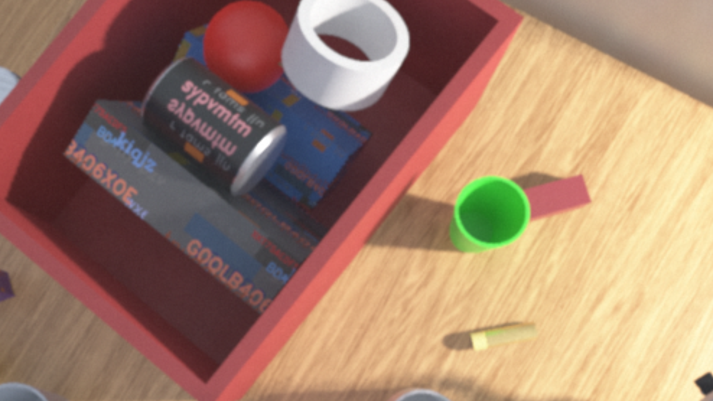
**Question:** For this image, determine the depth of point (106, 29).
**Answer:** 26.8 in

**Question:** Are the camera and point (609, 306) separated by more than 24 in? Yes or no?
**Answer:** yes

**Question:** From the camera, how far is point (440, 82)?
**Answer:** 32.9 in

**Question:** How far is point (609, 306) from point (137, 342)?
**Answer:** 19.3 in

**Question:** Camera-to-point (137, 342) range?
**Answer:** 23.3 in

